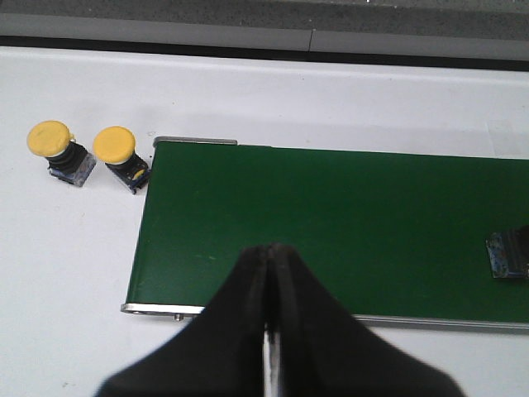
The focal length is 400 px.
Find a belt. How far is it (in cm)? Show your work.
Location: (331, 231)
Endpoints: (141, 225), (510, 245)
Apparent size = √((510 - 141)² + (245 - 225)²) = 370 px
Physical size ≈ 30.4 cm
Depth = focal length × physical size / apparent size = 400 × 30.4 / 370 = 32.9 cm
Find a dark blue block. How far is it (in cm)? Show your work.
Location: (508, 252)
Endpoints: (507, 230), (507, 278)
Apparent size = 278 - 230 = 48 px
Physical size ≈ 3.8 cm
Depth = focal length × physical size / apparent size = 400 × 3.8 / 48 = 31.7 cm
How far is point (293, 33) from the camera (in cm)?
47.9
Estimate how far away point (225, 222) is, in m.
0.35
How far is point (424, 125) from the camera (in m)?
0.48
